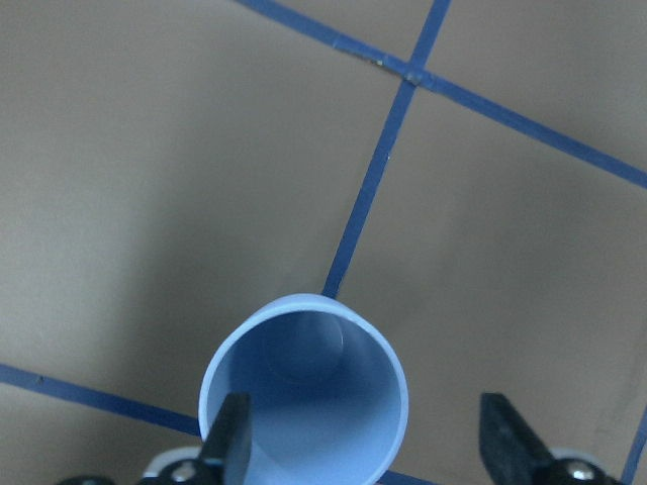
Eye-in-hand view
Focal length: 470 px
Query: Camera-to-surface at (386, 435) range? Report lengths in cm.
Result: 20
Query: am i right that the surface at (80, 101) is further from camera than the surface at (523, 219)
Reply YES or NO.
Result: NO
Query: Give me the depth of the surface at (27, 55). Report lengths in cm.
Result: 25
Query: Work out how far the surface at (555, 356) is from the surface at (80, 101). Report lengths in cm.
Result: 33
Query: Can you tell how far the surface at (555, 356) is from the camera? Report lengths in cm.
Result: 31
